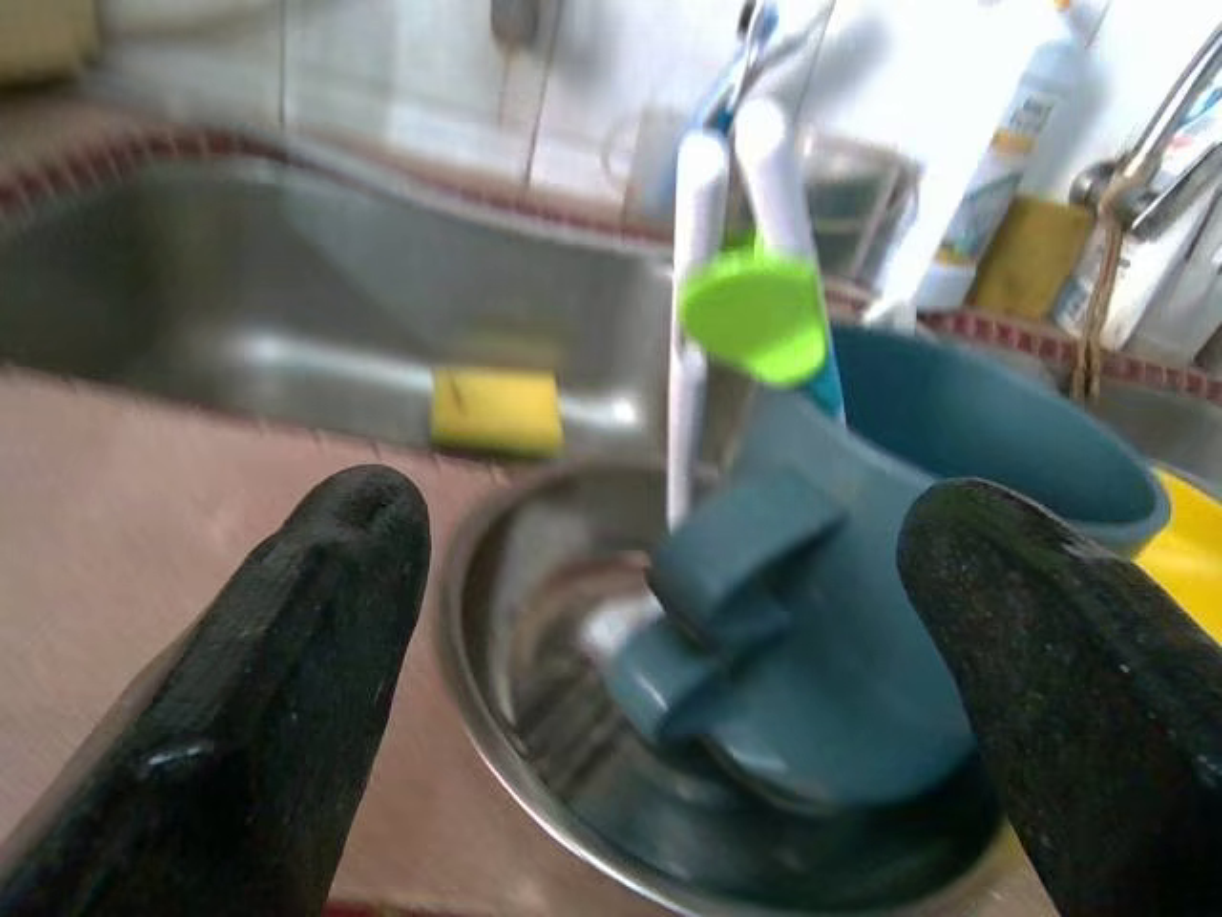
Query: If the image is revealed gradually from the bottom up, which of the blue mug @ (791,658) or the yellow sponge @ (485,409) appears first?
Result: The blue mug.
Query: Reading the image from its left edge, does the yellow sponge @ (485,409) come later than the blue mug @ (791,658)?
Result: No.
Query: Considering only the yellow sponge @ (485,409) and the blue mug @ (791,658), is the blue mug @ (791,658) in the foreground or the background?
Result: The foreground.
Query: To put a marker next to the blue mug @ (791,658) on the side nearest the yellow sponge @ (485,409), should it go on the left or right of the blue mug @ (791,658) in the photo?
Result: Left.
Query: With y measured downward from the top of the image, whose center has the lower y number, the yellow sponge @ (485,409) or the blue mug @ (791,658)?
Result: The yellow sponge.
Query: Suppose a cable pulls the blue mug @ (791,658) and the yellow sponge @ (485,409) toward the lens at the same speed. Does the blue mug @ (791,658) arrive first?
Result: Yes.
